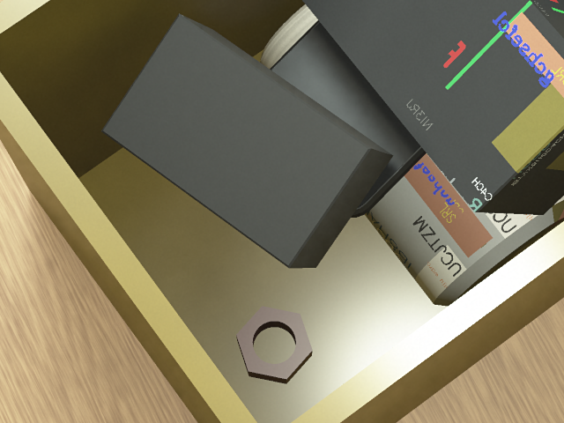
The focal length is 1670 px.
how far away is the nut at pixel column 278, row 321 from the camera in this shot
(Unit: mm) No need to be exact. Leave out the unit.
Answer: 796
Determine whether the box at pixel column 246, row 144 is located at a distance greater than 800 millimetres from the camera.
Answer: no
Pixel column 267, row 330 — depth? (Unit: mm) No need to be exact. Leave out the unit.
Answer: 813
